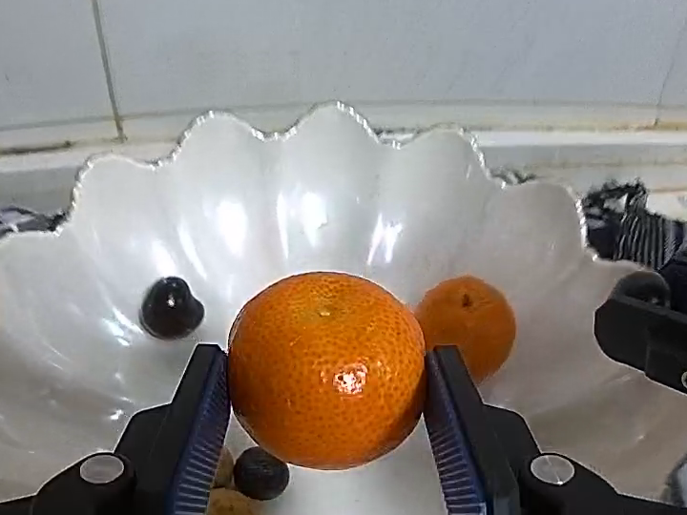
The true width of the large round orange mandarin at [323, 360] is 39 millimetres.
